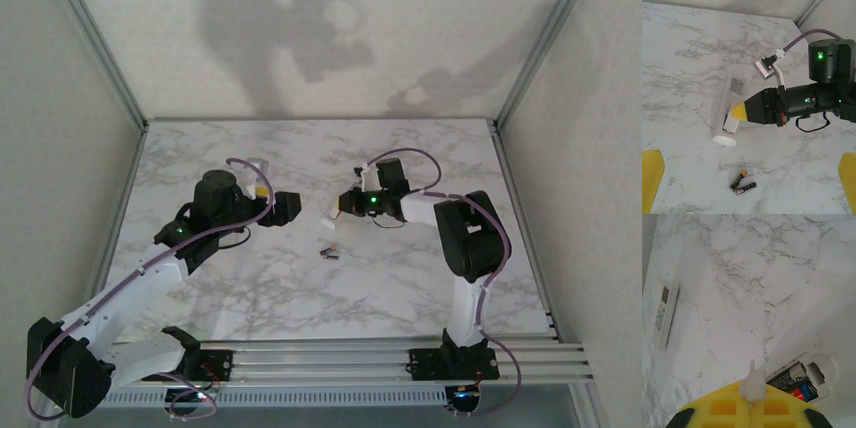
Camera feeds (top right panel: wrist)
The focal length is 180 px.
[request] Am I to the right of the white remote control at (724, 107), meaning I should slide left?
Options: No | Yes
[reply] Yes
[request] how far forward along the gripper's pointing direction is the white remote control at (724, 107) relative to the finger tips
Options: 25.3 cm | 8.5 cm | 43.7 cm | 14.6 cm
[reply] 25.3 cm
